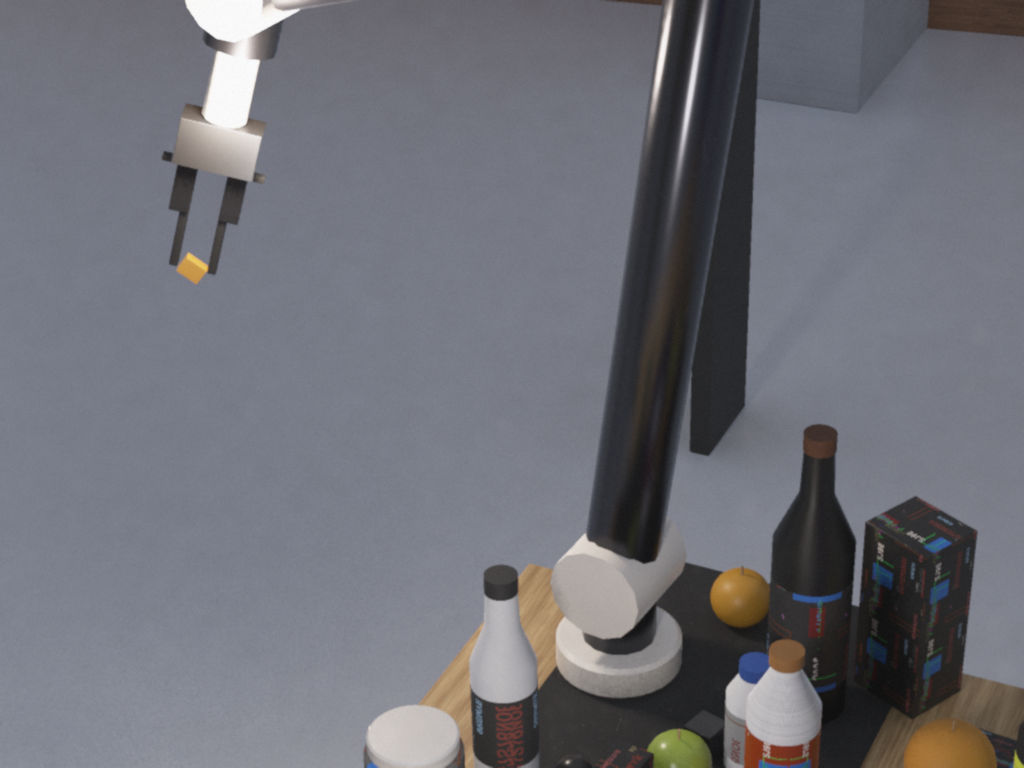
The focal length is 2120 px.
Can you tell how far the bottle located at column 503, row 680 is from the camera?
1.84 m
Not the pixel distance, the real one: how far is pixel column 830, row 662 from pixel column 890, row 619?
0.07 m
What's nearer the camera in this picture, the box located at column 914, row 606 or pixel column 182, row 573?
the box located at column 914, row 606
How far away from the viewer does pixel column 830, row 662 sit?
1.96 m
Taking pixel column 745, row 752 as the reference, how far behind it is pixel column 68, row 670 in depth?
1.23 m
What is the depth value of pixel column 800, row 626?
1.94 m
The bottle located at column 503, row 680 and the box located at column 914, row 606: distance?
0.39 m
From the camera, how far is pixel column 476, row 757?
1.90 m
